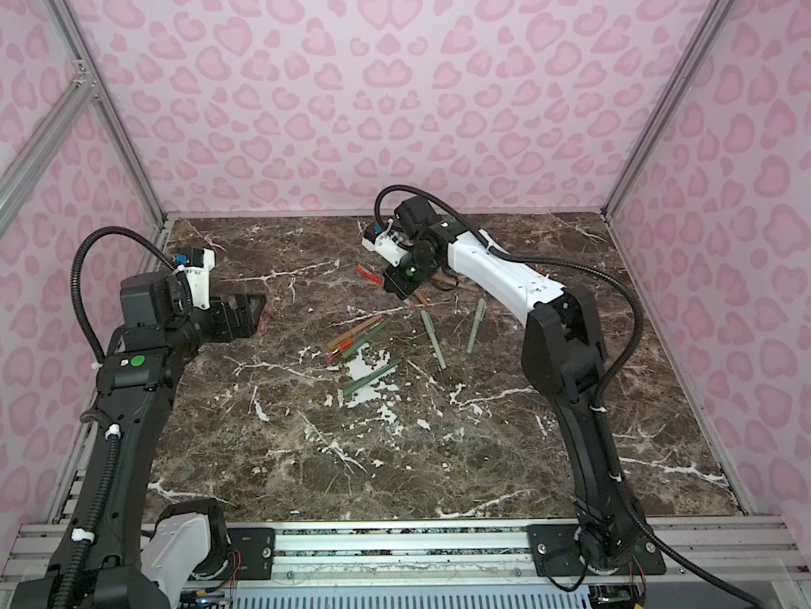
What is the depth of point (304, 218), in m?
1.231
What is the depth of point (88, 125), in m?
0.982
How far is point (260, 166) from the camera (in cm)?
115.8
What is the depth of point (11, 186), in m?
0.726
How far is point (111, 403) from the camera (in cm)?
50.9
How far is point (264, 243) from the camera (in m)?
1.176
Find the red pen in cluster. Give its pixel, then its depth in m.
(335, 353), 0.970 m
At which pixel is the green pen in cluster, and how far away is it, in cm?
(366, 337), 99.5 cm
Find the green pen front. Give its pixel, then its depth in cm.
(396, 362), 96.0 cm
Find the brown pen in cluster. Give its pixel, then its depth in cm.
(378, 319), 102.6 cm
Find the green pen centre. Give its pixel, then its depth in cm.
(427, 317), 102.2 cm
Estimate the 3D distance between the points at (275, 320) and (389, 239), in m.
0.325
